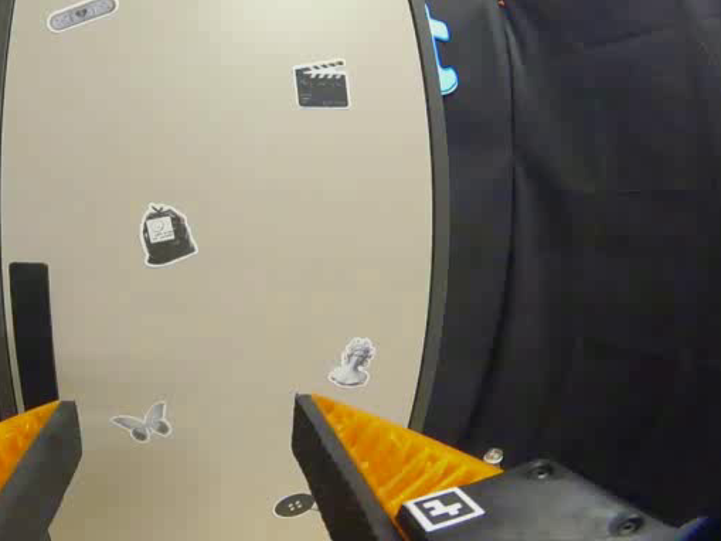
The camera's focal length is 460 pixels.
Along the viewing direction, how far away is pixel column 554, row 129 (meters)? 1.008
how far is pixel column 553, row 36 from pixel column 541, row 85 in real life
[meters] 0.146
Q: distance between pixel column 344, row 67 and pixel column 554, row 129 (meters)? 0.840
